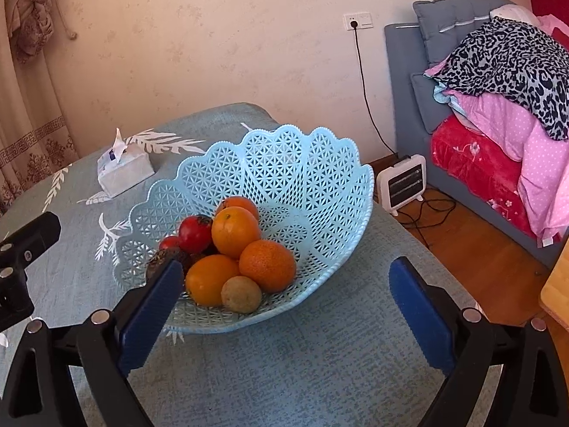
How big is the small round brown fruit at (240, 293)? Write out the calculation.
True size ≈ 2.4 cm
Opposite edges: (221, 290), (261, 298)
Size in pixels = √((261 - 221)² + (298 - 290)²) = 41 px
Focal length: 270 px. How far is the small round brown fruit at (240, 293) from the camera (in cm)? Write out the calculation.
Distance from the camera = focal length × true size / size in pixels = 270 × 2.4 / 41 = 15.8 cm
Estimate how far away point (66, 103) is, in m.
0.916
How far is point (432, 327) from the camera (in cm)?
6.7
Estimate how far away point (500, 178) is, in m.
0.841
